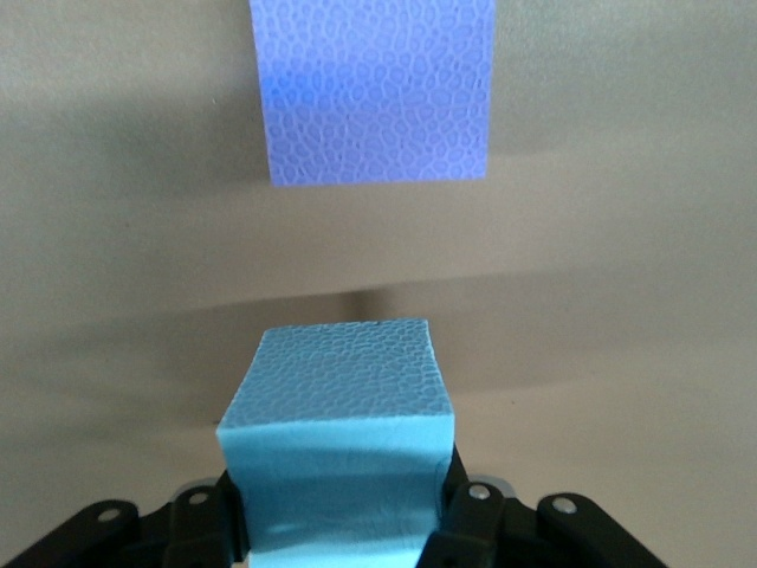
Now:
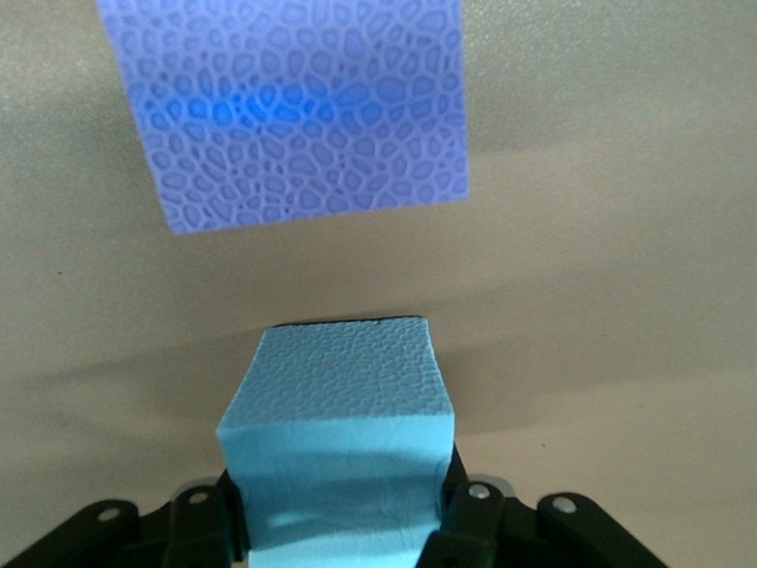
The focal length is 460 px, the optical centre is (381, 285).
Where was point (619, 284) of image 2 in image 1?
[581, 268]
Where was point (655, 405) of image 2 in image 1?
[604, 372]
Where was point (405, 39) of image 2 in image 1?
[451, 65]
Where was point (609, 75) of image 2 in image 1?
[583, 102]
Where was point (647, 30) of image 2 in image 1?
[612, 72]
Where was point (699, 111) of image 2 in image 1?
[647, 136]
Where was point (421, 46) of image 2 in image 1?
[462, 70]
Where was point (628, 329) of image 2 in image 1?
[586, 306]
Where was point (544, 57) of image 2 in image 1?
[536, 84]
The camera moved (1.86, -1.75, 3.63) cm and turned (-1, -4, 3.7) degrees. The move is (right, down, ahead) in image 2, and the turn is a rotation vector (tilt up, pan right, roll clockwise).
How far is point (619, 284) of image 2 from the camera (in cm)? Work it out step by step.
Match in image 1: (581, 268)
Lens distortion: small
With the camera's turn undone = (581, 268) rotated by (1, 4, -3.7) degrees = (619, 245)
Parallax in y = 245 - 284 = -39 px
Pixels from centre = 245 - 285 = -40 px
Depth = (focal length * move down - pixels from centre * move ahead) / parallax = (460 * (-1.75) - (-40) * 3.63) / (-39) = (-805 - (-145.2)) / (-39) = -659.8 / (-39) = 16.9 cm
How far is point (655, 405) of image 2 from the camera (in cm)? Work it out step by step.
Match in image 1: (604, 372)
Lens distortion: small
With the camera's turn undone = (604, 372) rotated by (1, 4, -3.7) degrees = (650, 351)
Parallax in y = 351 - 405 = -54 px
Pixels from centre = 351 - 285 = 66 px
Depth = (focal length * move down - pixels from centre * move ahead) / parallax = (460 * (-1.75) - 66 * 3.63) / (-54) = (-805 - 239.58) / (-54) = -1044.58 / (-54) = 19.3 cm
